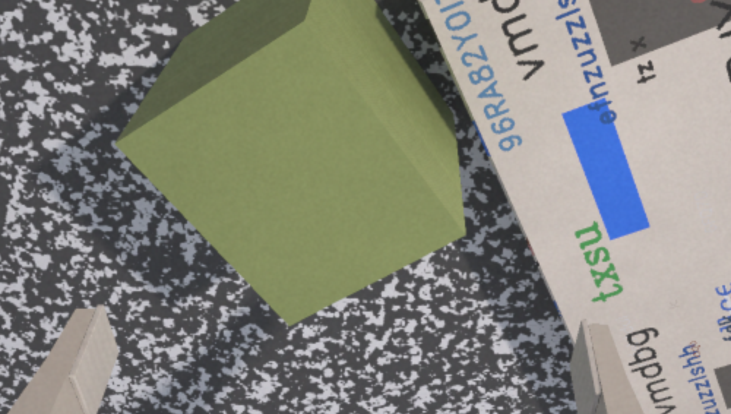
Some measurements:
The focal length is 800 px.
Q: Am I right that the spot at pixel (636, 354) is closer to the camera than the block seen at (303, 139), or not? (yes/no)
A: no
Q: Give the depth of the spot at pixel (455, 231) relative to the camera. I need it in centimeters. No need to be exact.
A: 17 cm
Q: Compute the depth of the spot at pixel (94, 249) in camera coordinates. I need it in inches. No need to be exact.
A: 10 in
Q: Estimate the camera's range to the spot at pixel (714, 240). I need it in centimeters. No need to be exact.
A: 21 cm
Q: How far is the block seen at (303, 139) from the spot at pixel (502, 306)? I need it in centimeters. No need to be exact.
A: 12 cm
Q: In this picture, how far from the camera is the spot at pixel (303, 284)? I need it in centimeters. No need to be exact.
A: 18 cm
